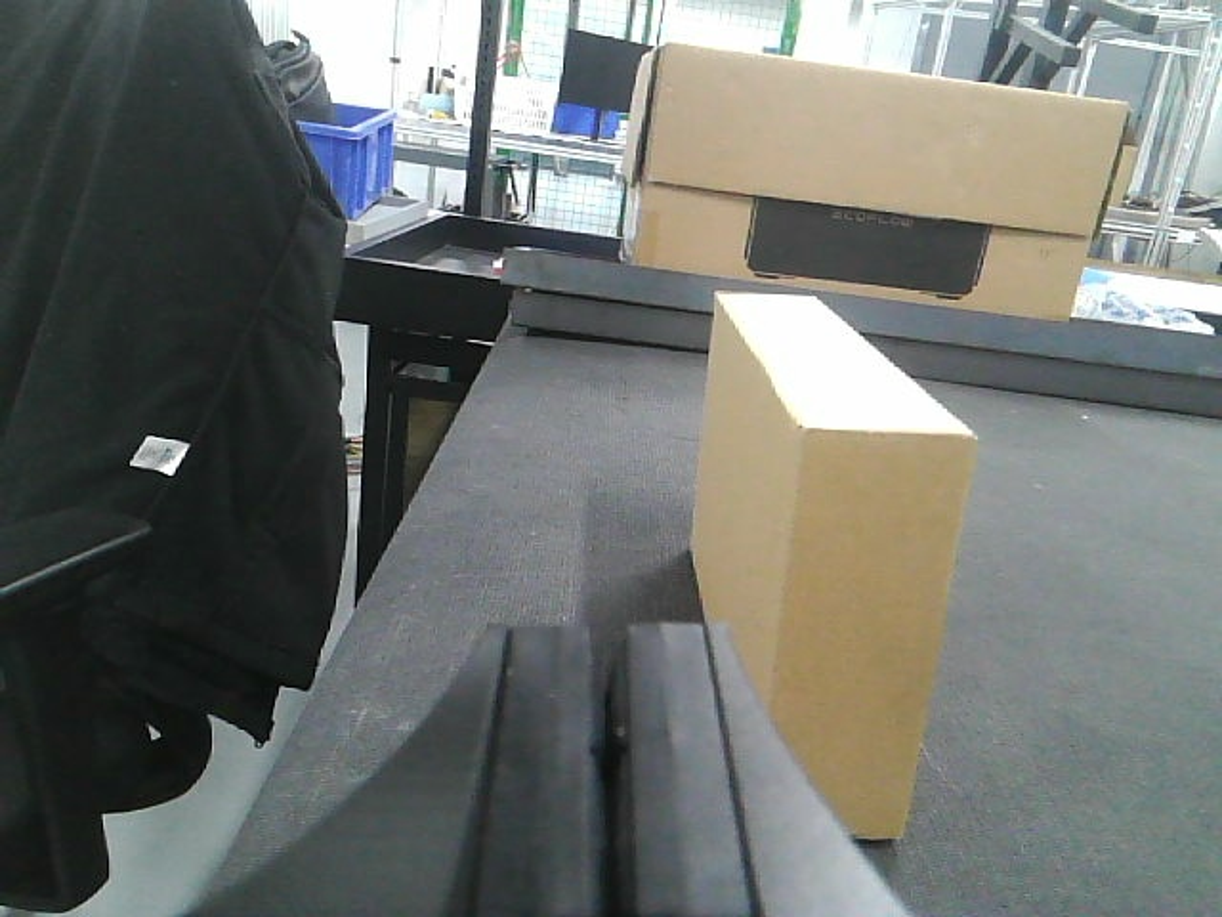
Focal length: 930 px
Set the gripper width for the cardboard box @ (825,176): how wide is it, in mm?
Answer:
About 217 millimeters.
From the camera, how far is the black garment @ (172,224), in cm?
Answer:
The black garment @ (172,224) sits about 81.7 centimeters away.
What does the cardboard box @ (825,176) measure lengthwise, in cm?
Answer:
It comes to about 49.3 centimeters.
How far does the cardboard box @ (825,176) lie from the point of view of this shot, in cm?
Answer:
Roughly 95.5 centimeters.
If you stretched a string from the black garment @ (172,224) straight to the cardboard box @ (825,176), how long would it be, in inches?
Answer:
Somewhere around 24.6 inches.
